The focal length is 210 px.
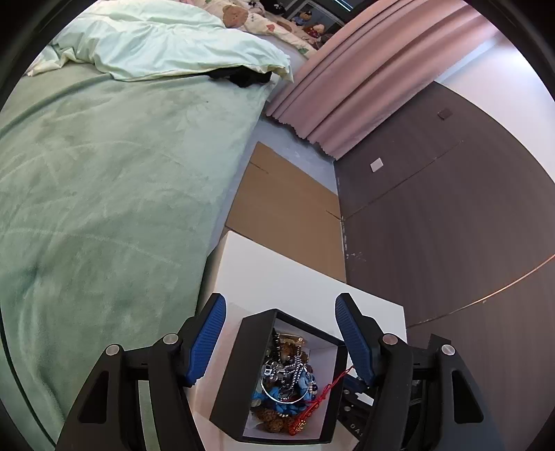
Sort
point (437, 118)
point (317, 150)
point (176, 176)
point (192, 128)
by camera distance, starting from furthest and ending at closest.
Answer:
point (317, 150) → point (437, 118) → point (192, 128) → point (176, 176)

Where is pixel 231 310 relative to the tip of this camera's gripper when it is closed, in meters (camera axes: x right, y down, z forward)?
(-0.049, 0.037, 0.079)

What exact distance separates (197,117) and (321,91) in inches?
48.67

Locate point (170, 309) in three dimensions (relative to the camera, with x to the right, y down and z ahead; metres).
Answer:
(-0.102, 0.064, 0.174)

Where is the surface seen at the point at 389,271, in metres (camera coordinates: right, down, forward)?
(0.511, 0.143, 0.890)

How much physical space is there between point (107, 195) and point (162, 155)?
3.83 inches

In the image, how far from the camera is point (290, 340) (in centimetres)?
20.0

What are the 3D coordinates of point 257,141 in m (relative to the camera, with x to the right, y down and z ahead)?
(-0.131, -0.610, 1.205)

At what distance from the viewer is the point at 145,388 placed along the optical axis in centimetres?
12.1

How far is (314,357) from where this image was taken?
220mm

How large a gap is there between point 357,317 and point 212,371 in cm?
15.2

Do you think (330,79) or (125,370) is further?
(330,79)

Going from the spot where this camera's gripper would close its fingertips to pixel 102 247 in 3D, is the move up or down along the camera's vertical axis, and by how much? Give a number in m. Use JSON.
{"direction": "up", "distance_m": 0.029}

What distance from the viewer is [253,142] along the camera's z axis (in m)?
1.175

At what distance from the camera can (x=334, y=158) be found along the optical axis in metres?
1.723

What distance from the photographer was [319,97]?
1.199m

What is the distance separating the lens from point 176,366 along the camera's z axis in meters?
0.061

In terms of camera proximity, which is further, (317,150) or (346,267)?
(317,150)

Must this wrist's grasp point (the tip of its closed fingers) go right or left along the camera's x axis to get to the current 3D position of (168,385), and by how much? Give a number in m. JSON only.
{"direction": "left", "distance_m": 0.035}

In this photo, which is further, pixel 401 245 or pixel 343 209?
pixel 343 209

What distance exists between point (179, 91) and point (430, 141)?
1.259m

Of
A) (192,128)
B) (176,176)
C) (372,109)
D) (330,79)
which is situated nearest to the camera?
(176,176)

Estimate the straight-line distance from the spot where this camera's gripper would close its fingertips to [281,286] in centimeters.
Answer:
13.5

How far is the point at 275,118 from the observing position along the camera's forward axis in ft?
4.859

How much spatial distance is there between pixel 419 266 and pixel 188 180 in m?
0.899

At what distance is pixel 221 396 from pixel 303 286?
7.02 inches

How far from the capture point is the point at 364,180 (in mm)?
1301
